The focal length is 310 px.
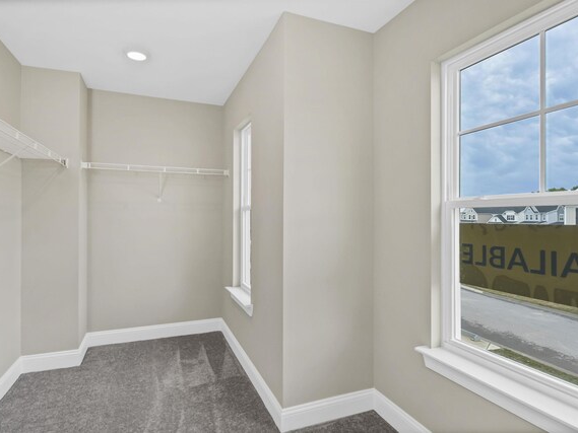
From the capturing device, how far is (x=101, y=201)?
10.3ft

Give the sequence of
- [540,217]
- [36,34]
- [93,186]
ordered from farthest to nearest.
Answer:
1. [93,186]
2. [36,34]
3. [540,217]

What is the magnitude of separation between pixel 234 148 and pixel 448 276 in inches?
88.6

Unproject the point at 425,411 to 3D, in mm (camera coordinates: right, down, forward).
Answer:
(742, 1063, 1720)

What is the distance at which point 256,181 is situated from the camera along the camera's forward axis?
240 cm

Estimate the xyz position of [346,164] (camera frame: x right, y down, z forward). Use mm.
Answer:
(375, -336, 2045)

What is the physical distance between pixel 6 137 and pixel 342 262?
86.7 inches

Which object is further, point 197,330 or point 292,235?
point 197,330

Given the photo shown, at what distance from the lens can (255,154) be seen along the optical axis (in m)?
2.42

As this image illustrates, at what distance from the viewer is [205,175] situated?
3507 mm

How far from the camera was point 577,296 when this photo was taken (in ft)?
3.74

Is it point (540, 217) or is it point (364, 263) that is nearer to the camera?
point (540, 217)

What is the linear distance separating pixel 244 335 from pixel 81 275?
1.57 m

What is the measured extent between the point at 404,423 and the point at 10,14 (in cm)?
346

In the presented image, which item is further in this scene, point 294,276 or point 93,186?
point 93,186

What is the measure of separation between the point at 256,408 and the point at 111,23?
2716mm

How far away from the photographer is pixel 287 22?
1908mm

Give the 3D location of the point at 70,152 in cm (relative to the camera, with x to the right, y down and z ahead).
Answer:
(-188, -55, 270)

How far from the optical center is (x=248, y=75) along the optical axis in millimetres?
2635

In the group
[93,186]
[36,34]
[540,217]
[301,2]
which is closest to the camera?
[540,217]

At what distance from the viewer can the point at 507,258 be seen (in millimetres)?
1379

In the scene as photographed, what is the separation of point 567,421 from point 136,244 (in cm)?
338

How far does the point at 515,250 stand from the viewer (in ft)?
4.42
